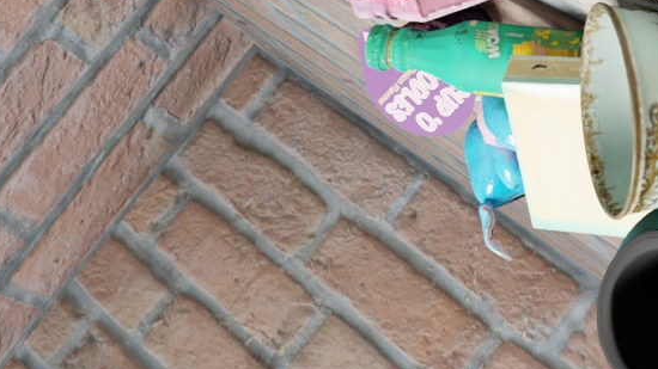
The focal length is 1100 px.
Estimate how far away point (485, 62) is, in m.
0.978
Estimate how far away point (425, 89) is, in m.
1.077
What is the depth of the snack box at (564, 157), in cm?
96.8
